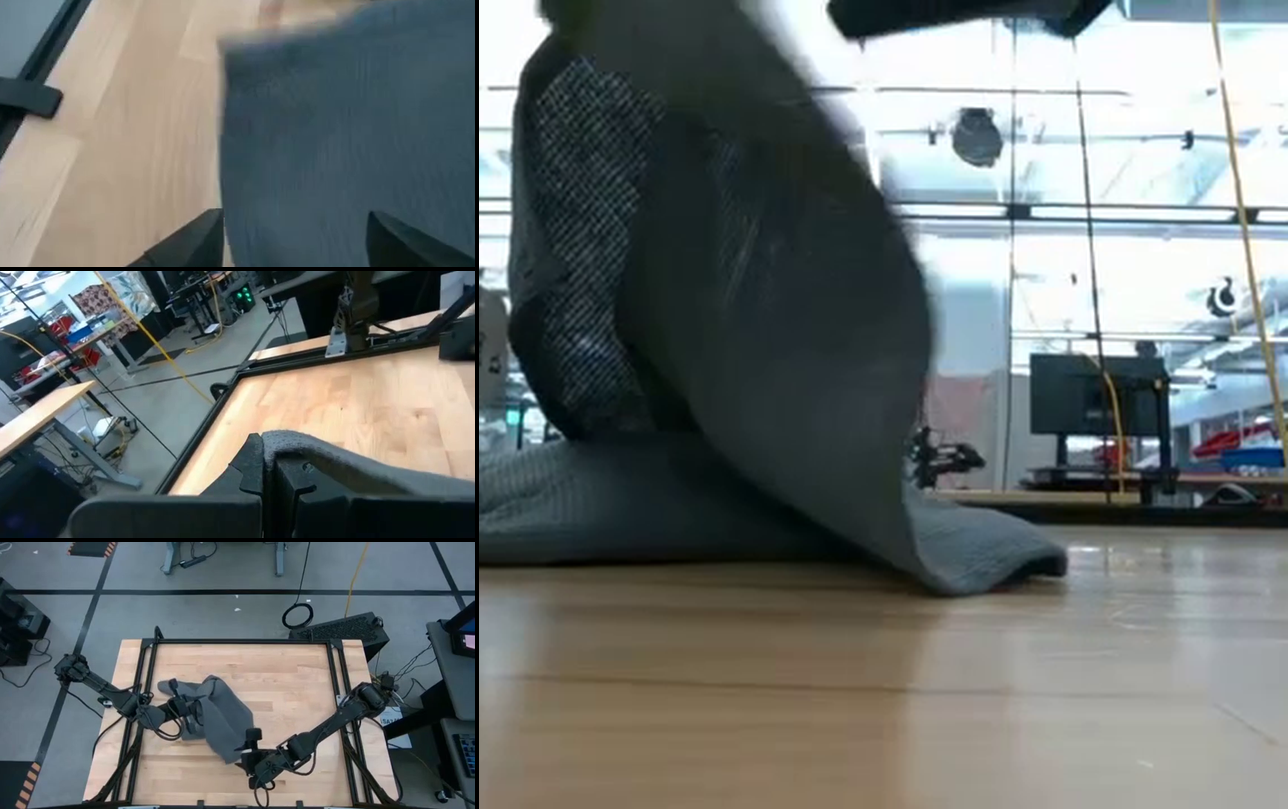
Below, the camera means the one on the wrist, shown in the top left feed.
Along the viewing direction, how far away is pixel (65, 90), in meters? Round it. 0.30 meters
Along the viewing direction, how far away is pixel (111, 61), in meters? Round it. 0.32 meters
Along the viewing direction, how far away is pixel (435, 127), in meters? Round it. 0.18 meters
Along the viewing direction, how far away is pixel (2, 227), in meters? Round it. 0.23 meters
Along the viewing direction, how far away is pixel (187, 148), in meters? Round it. 0.29 meters
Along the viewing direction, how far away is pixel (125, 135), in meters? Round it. 0.28 meters
